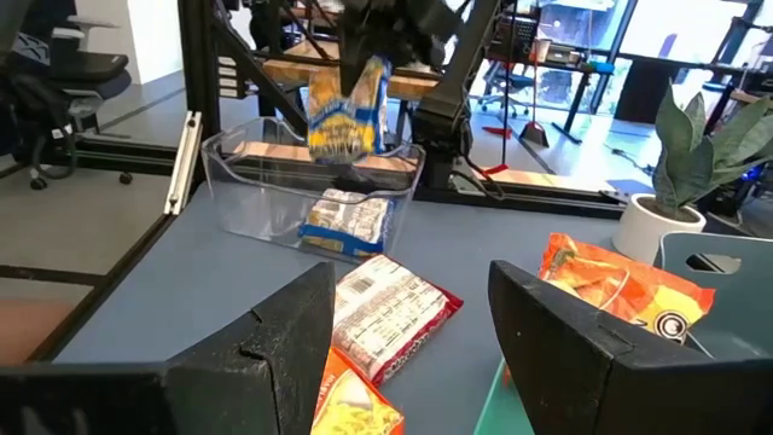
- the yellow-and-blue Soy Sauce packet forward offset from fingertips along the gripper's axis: 14.1 inches.
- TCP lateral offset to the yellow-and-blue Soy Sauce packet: Left by 2.0 inches.
